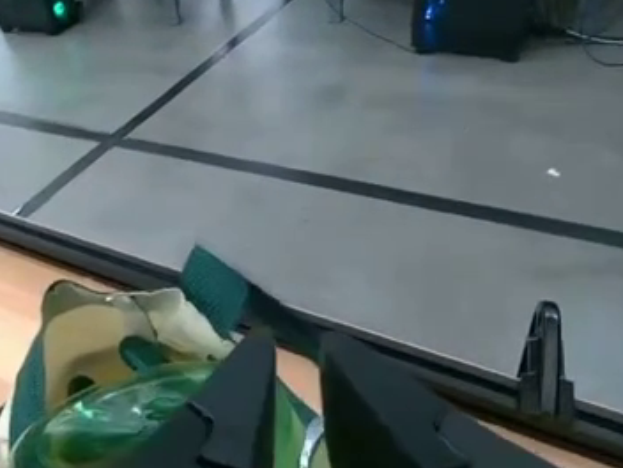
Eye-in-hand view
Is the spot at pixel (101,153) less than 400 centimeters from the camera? yes
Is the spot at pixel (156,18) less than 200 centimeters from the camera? no
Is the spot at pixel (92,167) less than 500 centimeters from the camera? yes
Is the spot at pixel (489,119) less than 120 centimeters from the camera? no
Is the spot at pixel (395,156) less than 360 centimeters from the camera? yes
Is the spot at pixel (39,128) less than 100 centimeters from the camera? no
